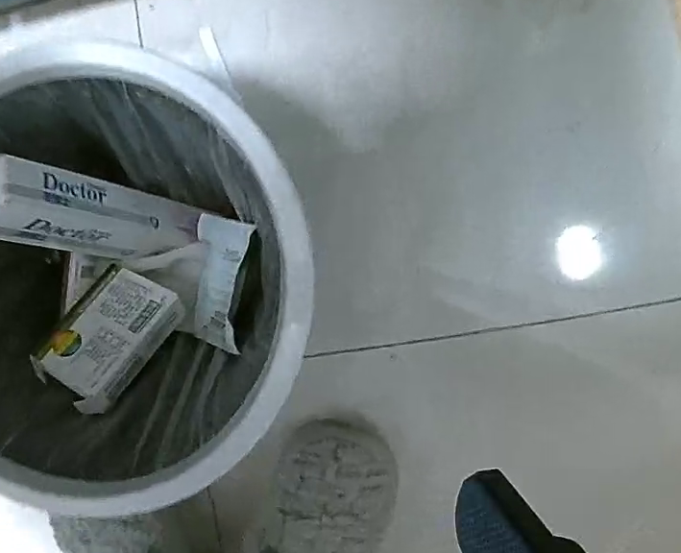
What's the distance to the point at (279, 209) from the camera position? 10.3 in.
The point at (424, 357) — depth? 21.7 in.
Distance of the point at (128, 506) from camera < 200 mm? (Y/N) N.
